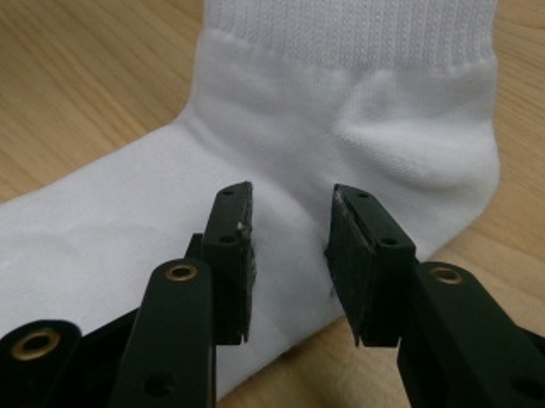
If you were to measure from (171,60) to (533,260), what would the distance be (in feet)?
0.491

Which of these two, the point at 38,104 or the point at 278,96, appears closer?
the point at 278,96

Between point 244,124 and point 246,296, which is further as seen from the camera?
point 244,124

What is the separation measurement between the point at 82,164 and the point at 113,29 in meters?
0.073

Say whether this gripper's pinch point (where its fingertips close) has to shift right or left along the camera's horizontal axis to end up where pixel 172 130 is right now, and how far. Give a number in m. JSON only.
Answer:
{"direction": "left", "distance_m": 0.040}

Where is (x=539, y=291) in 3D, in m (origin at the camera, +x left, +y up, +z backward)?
(-0.078, -0.026, -0.109)

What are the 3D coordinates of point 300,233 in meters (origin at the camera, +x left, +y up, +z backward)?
(-0.007, -0.008, -0.100)

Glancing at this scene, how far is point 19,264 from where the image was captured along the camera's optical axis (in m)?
0.092

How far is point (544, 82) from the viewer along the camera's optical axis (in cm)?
15.2

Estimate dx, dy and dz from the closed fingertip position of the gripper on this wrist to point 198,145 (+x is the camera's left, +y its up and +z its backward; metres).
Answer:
(0.030, 0.025, -0.007)

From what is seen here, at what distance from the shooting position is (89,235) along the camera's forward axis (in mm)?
112

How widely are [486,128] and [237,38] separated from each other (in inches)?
2.95

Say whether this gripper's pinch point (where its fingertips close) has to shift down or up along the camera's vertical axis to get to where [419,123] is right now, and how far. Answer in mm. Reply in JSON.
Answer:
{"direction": "up", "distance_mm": 28}

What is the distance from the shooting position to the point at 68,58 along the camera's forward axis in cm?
15.2

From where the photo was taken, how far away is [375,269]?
2.76 inches

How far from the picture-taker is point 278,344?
3.71 inches

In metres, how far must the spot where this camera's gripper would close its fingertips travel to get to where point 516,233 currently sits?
0.072

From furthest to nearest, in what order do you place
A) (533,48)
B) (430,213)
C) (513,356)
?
(533,48) > (430,213) > (513,356)

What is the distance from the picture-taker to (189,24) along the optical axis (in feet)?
0.541

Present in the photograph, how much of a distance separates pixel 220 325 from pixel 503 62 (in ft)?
0.525

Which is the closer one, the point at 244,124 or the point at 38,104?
the point at 244,124

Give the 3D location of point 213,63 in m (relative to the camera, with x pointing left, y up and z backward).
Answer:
(0.018, 0.044, -0.114)

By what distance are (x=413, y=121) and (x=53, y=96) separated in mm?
132

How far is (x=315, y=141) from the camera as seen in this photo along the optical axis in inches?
4.42

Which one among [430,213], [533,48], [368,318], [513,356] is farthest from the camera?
[533,48]

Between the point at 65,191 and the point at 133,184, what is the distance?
28mm

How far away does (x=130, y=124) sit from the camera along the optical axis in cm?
13.6
